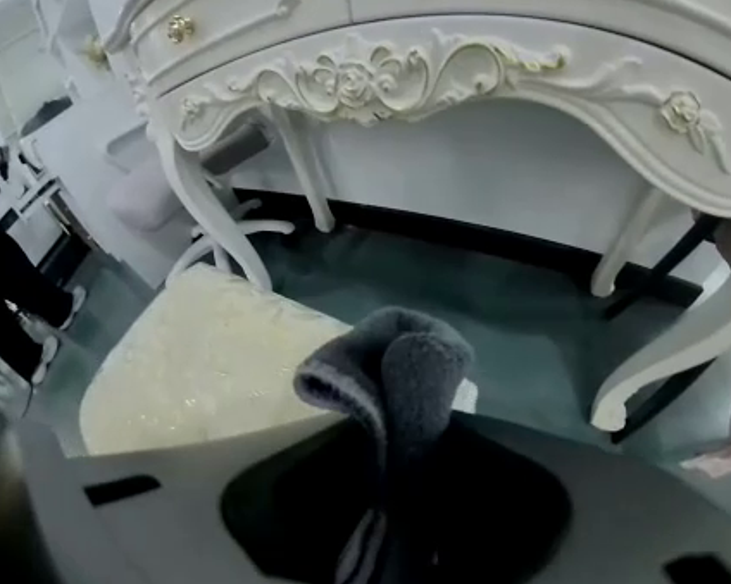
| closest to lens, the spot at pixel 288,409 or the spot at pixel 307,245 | The spot at pixel 288,409. |
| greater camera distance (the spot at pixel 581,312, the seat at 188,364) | The spot at pixel 581,312. |
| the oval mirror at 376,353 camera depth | No oval mirror in view. |
